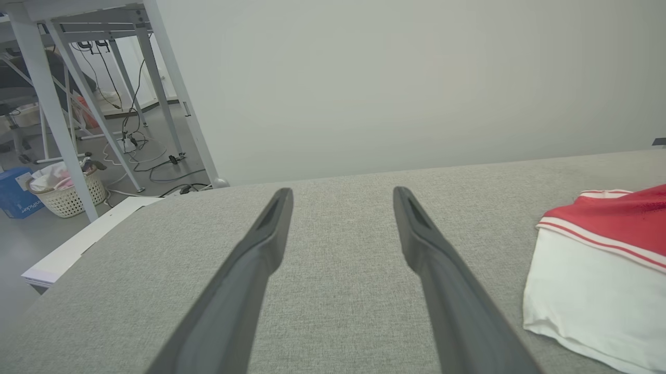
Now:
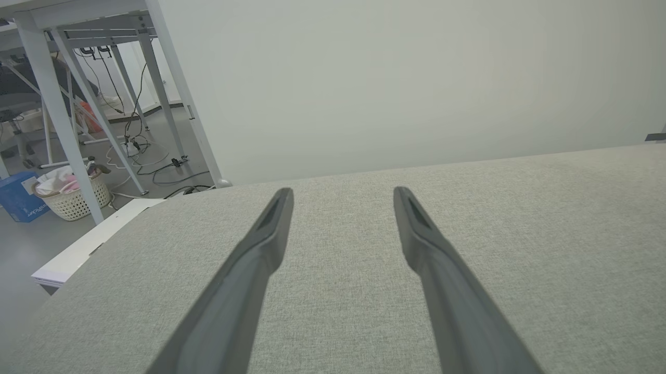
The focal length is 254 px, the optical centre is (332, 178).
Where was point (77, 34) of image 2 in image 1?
[73, 27]
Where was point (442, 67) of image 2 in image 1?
[447, 66]
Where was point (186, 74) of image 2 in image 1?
[181, 69]
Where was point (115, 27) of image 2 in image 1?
[112, 21]
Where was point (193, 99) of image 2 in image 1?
[189, 96]
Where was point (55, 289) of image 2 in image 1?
[44, 289]
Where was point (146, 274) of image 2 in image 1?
[134, 282]
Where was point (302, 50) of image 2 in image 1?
[302, 46]
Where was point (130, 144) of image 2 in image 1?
[127, 140]
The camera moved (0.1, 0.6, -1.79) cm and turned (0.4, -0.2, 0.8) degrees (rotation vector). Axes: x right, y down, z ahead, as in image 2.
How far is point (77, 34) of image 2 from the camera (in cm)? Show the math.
Same point in image 1: (73, 27)
Lens distortion: too large to triangulate
Depth ~ 97.2 cm
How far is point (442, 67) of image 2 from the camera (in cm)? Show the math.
Same point in image 1: (447, 66)
Lens distortion: small
Without the rotation = (447, 66) rotated by (-0.4, 0.2, -0.8) degrees = (446, 66)
Parallax in x = 446 - 442 = 4 px, too small to triangulate
Depth ~ 54.0 cm
